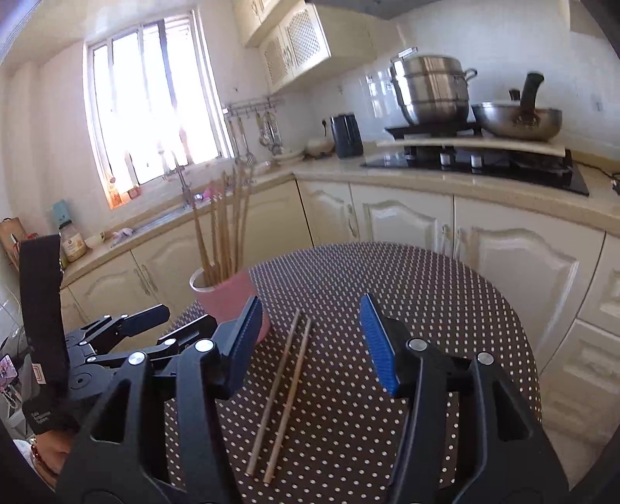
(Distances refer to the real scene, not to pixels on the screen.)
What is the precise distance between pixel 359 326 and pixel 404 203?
464 mm

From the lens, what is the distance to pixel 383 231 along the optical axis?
2.612ft

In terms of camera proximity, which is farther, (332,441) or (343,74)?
(343,74)

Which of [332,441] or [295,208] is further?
[295,208]

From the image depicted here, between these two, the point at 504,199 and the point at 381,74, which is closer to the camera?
the point at 504,199

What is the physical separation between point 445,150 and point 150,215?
1.60m

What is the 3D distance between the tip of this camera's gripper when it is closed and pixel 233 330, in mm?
53

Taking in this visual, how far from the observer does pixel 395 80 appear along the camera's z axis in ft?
2.21

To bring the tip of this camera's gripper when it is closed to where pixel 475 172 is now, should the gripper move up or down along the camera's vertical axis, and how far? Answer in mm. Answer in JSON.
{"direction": "up", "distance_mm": 207}

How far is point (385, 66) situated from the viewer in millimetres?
1010

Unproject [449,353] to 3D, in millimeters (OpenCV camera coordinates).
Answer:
(158, 131, 216)

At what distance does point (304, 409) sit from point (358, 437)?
0.07 metres

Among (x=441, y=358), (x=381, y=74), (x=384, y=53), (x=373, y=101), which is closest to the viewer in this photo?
(x=441, y=358)

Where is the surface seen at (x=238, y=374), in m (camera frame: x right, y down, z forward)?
(-0.026, 0.048, 0.072)

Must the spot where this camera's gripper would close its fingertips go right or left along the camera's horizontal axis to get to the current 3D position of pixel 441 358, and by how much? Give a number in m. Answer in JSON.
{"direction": "right", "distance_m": 0.045}

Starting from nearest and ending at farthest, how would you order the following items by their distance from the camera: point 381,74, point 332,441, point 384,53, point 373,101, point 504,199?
1. point 332,441
2. point 504,199
3. point 384,53
4. point 381,74
5. point 373,101

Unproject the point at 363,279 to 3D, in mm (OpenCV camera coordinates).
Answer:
(88, 67, 393)

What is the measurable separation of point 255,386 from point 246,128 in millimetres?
1619

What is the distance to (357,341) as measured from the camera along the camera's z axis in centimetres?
27.9

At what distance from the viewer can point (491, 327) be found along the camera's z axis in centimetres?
22.2

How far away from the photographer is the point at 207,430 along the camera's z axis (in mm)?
40

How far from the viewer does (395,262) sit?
413 millimetres

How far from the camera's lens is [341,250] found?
50.0 centimetres

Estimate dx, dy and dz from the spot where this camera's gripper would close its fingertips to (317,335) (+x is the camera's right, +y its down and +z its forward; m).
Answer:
(0.007, 0.093, 0.176)

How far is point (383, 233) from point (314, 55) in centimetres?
98.7

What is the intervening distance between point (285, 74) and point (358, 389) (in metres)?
1.61

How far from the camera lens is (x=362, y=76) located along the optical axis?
117.0 centimetres
